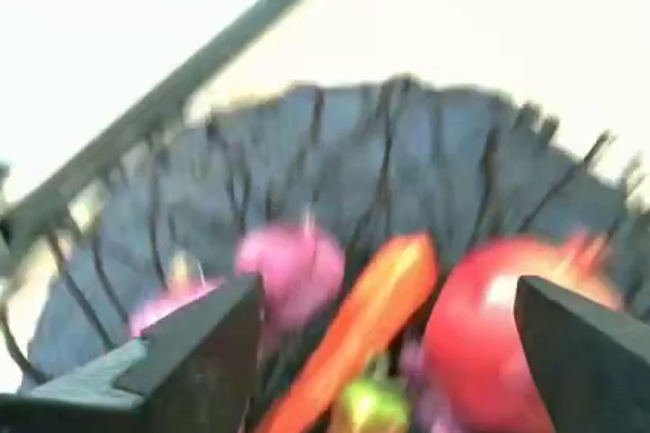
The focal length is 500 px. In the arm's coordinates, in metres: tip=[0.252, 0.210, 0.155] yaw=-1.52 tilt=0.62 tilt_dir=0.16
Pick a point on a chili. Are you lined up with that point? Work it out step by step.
Chili: pixel (354, 332)
Spot straight below the gripper: (399, 321)
Gap right in the image: about -0.019 m
Gap up in the image: about -0.004 m
Image right, in the arm's axes = (cos(yaw), sin(yaw)) = (cos(-1.52), sin(-1.52)) = (0.051, -0.999)
Image up, in the arm's axes = (-sin(yaw), cos(yaw)) = (0.999, 0.051)
Move = gap right * image right + gap up * image up = -0.019 * (0.051, -0.999) + (-0.004) * (0.999, 0.051) = (-0.005, 0.019) m
Goal = tip + move = (0.252, 0.210) + (-0.005, 0.019) = (0.247, 0.229) m
Length of the move = sqrt((-0.005)^2 + 0.019^2) = 0.01965 m
Lined up (within 0.02 m)? 0.01965 < 0.02, so yes
